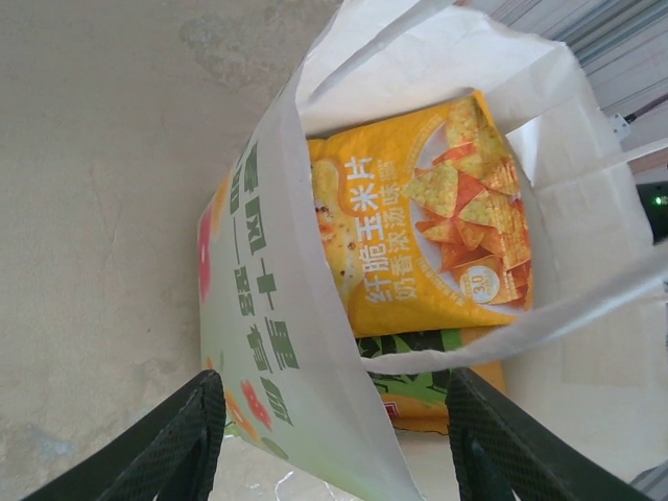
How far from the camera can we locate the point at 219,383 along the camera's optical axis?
9.6 centimetres

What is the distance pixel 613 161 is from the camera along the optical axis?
0.669 feet

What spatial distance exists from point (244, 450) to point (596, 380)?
257mm

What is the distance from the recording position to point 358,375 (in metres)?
0.116

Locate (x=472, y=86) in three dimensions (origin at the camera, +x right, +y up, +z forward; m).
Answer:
(0.079, 0.090, 0.224)

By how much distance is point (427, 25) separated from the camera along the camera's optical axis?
17.9 cm

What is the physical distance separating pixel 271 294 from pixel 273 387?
0.044 meters

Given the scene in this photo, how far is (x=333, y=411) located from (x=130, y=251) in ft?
0.828

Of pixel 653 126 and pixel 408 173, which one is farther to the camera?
pixel 653 126

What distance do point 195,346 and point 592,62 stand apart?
833 mm

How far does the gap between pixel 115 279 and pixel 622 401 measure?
0.330m

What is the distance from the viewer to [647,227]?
19.9 centimetres

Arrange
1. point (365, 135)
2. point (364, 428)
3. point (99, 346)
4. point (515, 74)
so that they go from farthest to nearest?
point (99, 346), point (365, 135), point (515, 74), point (364, 428)

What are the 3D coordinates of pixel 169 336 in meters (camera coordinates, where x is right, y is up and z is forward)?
(-0.126, -0.070, 0.320)

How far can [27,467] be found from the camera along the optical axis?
259mm

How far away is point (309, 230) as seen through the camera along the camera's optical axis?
0.402 ft

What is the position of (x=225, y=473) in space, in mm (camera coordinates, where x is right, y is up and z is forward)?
(-81, -177, 316)

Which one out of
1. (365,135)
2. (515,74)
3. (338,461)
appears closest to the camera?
(338,461)

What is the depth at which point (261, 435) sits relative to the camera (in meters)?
0.223

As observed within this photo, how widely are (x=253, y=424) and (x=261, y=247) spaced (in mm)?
126

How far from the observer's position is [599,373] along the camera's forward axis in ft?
0.670

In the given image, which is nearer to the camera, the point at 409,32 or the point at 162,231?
the point at 409,32

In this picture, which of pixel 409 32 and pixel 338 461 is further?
pixel 409 32
